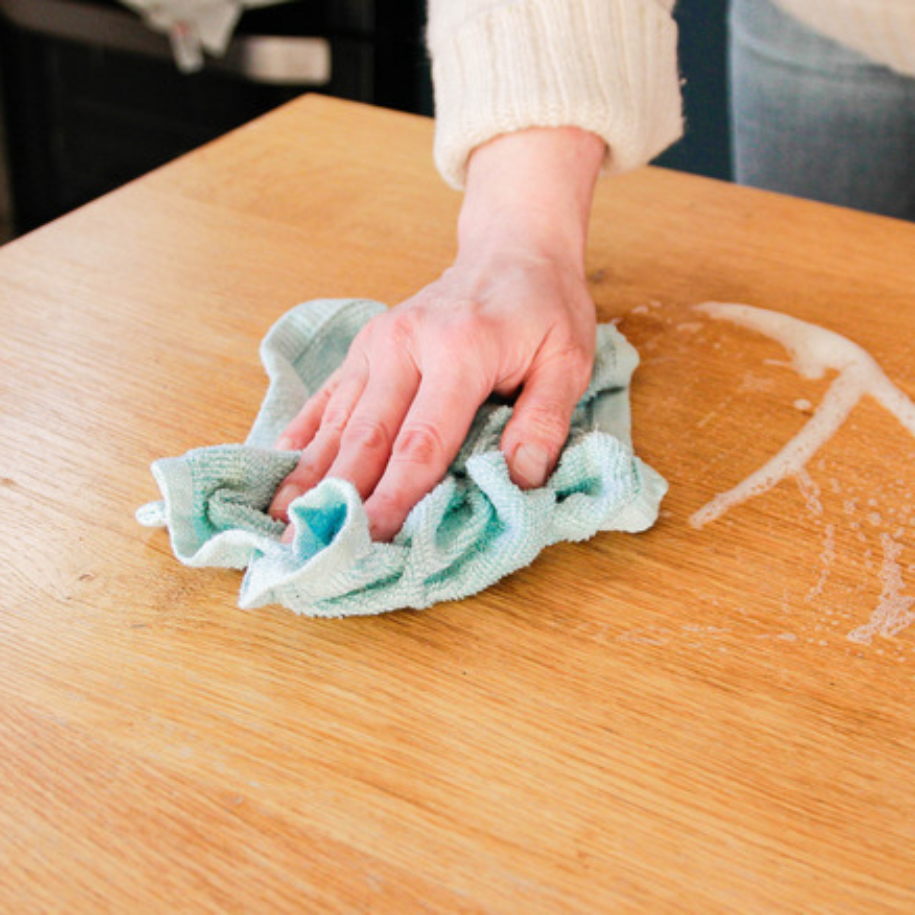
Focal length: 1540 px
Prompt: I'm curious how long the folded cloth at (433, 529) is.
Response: about 0.240 m

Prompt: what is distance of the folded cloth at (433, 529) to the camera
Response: about 0.700 m

